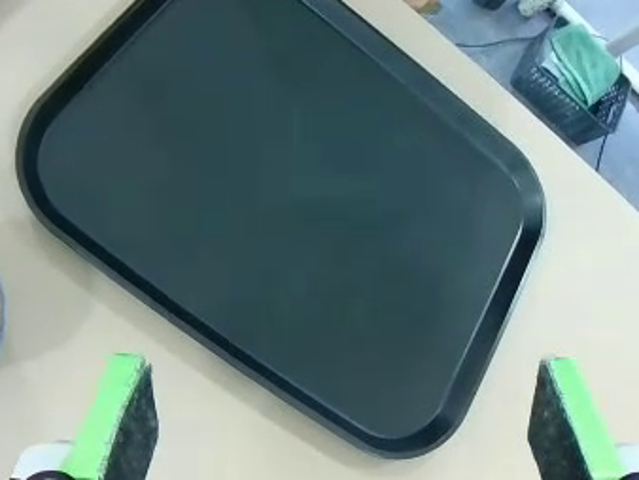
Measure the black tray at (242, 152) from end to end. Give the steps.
Actual size ≈ 34.4 cm
Edge pixels: (97, 42), (496, 341)
Size in the image = √((496 - 97)² + (341 - 42)²) = 499 px
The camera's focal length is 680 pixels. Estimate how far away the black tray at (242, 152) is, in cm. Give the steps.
Distance from the camera = focal length × actual size / size in the image = 680 × 34.4 / 499 = 46.9 cm
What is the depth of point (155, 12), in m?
0.45
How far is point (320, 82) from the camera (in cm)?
48.9
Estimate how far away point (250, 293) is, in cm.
41.8
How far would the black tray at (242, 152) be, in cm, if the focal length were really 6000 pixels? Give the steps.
Distance from the camera = focal length × actual size / size in the image = 6000 × 34.4 / 499 = 413.6 cm
